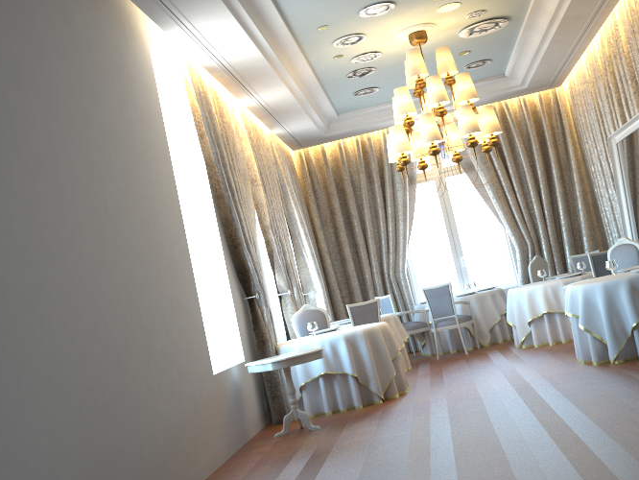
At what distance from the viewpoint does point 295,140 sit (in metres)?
14.9

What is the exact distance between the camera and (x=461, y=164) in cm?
1558

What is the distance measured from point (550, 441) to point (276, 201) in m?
7.36

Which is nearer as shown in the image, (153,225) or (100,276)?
(100,276)

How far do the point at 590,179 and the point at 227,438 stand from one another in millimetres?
9649

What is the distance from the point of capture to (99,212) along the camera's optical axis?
5948 millimetres

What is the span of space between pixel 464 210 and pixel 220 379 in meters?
15.0

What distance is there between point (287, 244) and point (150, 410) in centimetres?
656

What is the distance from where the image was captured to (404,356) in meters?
12.6

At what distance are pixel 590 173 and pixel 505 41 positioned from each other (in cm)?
370

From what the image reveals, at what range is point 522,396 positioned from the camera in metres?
7.95

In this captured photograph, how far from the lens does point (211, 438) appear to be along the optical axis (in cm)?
749

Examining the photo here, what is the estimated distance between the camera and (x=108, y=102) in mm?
6662

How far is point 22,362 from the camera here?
441cm

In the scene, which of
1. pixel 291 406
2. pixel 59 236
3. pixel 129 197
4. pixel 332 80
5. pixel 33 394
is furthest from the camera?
pixel 332 80

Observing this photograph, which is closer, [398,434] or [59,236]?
[59,236]

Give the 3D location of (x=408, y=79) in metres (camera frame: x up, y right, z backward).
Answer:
(2.07, 1.14, -10.91)

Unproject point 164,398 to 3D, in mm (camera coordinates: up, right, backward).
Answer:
(-1206, -1180, -6487)

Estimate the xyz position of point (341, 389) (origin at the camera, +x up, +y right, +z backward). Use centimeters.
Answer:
(-164, 23, -950)

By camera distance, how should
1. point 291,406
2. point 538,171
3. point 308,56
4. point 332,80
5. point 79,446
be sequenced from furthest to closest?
point 538,171 → point 332,80 → point 308,56 → point 291,406 → point 79,446

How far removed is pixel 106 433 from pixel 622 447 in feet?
10.3

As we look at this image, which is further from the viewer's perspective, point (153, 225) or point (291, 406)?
point (291, 406)

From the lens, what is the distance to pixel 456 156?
36.6ft
